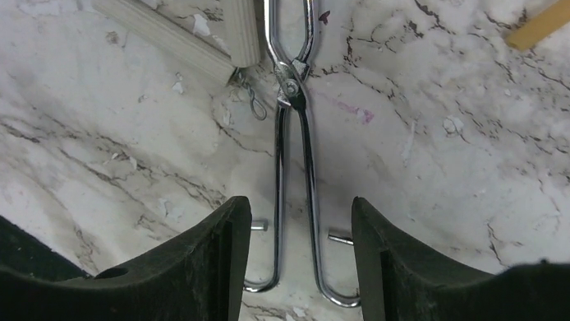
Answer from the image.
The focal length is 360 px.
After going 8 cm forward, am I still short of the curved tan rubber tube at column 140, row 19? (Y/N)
N
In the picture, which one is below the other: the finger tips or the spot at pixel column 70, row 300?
the spot at pixel column 70, row 300
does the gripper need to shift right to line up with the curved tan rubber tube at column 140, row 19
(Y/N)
N
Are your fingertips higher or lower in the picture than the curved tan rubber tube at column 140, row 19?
lower
